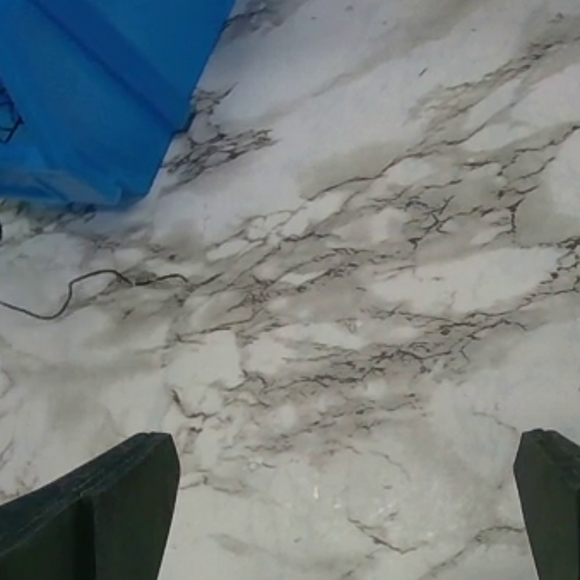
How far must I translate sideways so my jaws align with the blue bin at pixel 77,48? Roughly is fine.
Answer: 13 centimeters left
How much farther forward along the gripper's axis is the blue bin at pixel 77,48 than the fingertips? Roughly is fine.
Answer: about 23 centimeters
